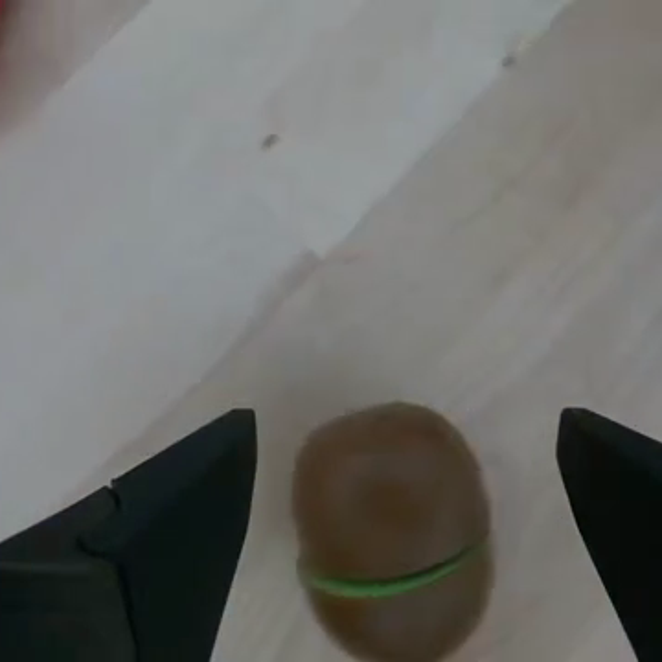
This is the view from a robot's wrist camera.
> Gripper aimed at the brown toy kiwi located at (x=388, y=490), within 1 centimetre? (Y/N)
N
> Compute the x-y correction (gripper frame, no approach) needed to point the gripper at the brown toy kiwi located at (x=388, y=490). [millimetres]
left: 3 millimetres, then down: 26 millimetres
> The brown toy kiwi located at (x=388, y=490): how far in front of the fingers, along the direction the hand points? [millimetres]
around 23 millimetres
